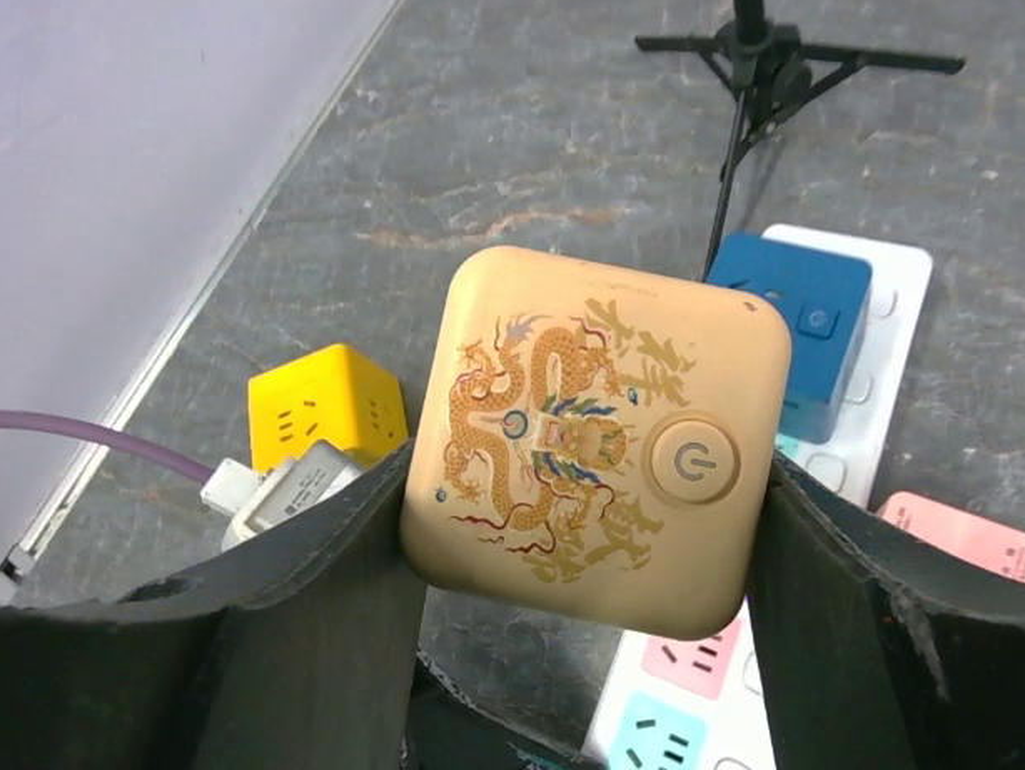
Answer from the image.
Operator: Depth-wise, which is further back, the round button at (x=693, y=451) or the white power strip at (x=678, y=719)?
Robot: The white power strip.
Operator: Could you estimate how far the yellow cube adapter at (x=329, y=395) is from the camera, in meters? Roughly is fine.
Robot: 0.35 meters.
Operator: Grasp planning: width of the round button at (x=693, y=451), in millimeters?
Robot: 13 millimeters.
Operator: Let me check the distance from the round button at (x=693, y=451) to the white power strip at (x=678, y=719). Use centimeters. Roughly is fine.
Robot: 22 centimeters.
